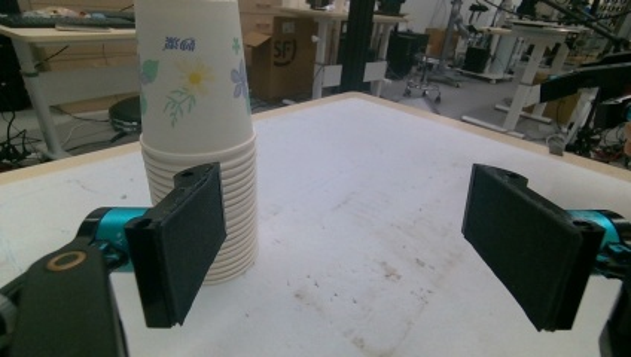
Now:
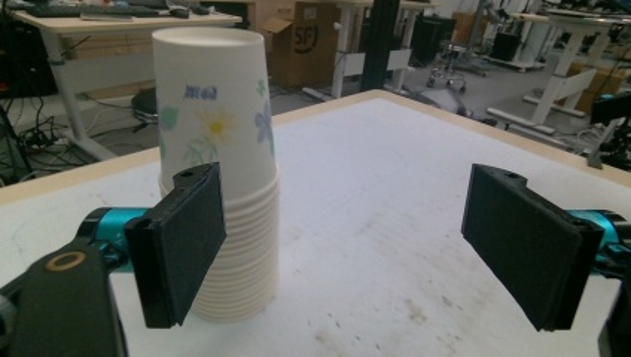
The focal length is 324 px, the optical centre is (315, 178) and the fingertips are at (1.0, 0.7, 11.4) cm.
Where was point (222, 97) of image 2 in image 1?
[200, 48]
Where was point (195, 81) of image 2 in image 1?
[174, 32]
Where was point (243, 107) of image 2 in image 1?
[219, 60]
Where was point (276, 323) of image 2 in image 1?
[256, 284]
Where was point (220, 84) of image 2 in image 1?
[198, 36]
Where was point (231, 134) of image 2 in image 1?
[209, 85]
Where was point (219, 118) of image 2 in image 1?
[197, 69]
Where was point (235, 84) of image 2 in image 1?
[212, 37]
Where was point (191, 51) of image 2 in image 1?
[170, 3]
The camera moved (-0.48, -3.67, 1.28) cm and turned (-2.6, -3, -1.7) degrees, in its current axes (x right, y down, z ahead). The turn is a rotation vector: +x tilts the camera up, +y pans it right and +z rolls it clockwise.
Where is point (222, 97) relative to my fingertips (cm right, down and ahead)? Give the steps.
In image 1: (200, 48)
Lens distortion: small
With the camera's turn undone = (200, 48) rotated by (2.6, 3, 1.7) degrees = (221, 30)
Parallax in y = 30 - 97 = -67 px
Pixels from centre = 30 - 178 = -148 px
Depth = (focal length * move down - pixels from centre * move ahead) / parallax = (324 * (-3.67) - (-148) * 1.28) / (-67) = (-1189.08 - (-189.44)) / (-67) = -999.64 / (-67) = 14.9 cm
Right of the camera = (x - centre x) * depth / focal length = (222 - 315) * 14.9 / 324 = -4.3 cm
Down from the camera = (y - centre y) * depth / focal length = (97 - 178) * 14.9 / 324 = -3.7 cm
From the fingertips = (right, down, depth) - fingertips = (-4.3, -3.7, 14.9) - (1.0, 0.7, 11.4) = (-5.3, -4.4, 3.5) cm
Between the fingers? no
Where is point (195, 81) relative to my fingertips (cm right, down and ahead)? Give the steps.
In image 1: (174, 32)
Lens distortion: small
With the camera's turn undone = (174, 32) rotated by (2.6, 3, 1.7) degrees = (195, 13)
Parallax in y = 13 - 81 = -68 px
Pixels from centre = 13 - 178 = -165 px
Depth = (focal length * move down - pixels from centre * move ahead) / parallax = (324 * (-3.67) - (-165) * 1.28) / (-68) = (-1189.08 - (-211.2)) / (-68) = -977.88 / (-68) = 14.4 cm
Right of the camera = (x - centre x) * depth / focal length = (195 - 315) * 14.4 / 324 = -5.3 cm
Down from the camera = (y - centre y) * depth / focal length = (81 - 178) * 14.4 / 324 = -4.3 cm
From the fingertips = (right, down, depth) - fingertips = (-5.3, -4.3, 14.4) - (1.0, 0.7, 11.4) = (-6.3, -5.0, 3.0) cm
Between the fingers? no
